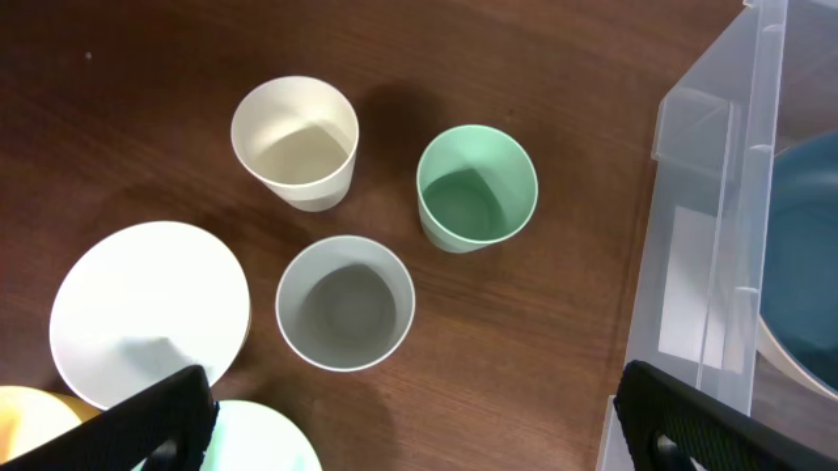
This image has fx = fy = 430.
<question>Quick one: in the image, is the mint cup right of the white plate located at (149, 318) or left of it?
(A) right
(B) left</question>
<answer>A</answer>
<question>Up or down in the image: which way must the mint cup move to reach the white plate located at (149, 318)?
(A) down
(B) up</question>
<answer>A</answer>
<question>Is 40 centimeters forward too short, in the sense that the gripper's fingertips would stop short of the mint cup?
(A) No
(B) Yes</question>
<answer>A</answer>
